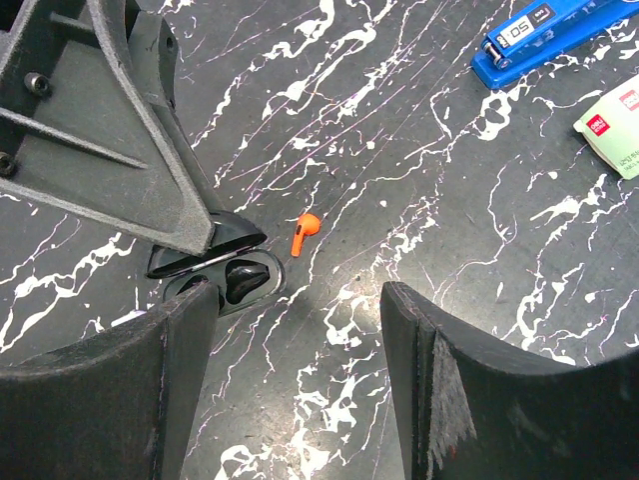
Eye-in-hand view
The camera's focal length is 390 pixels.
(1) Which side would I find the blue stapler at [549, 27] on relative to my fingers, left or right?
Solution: right
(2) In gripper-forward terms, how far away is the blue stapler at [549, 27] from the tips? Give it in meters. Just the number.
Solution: 0.203
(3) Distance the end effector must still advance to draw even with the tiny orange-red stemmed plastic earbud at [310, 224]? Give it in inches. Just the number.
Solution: 4.4
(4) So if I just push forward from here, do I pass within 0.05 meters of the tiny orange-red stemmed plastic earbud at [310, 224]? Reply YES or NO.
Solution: NO
